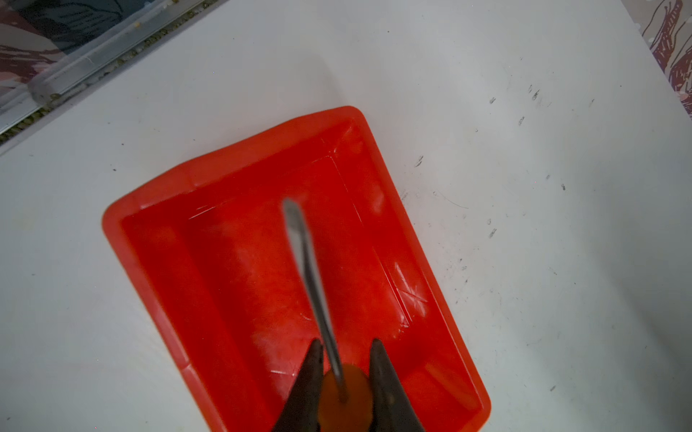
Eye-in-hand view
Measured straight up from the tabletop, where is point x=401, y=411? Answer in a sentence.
Point x=401, y=411 is 0.133 m above the tabletop.
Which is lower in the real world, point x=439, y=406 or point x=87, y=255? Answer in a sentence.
Of point x=439, y=406 and point x=87, y=255, point x=87, y=255 is lower.
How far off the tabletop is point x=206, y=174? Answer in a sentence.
Relative to the tabletop, the height of point x=206, y=174 is 0.059 m.
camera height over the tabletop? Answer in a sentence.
The camera is 0.187 m above the tabletop.
